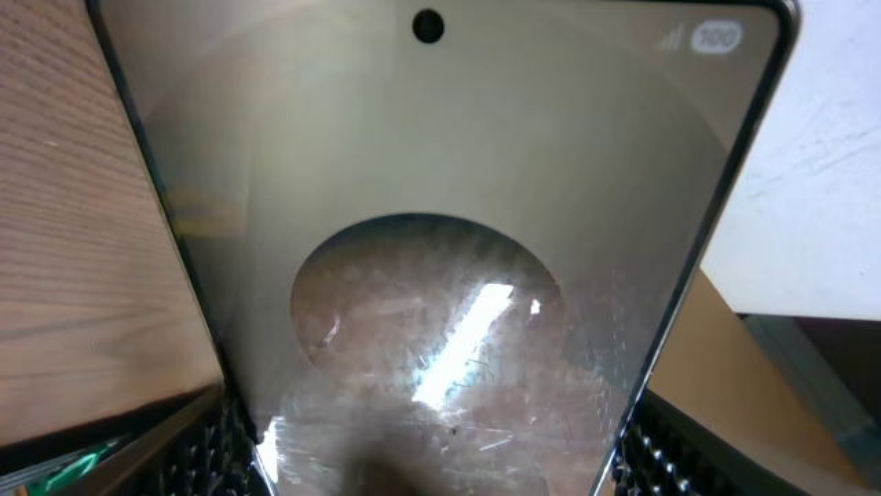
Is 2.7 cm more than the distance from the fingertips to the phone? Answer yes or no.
No
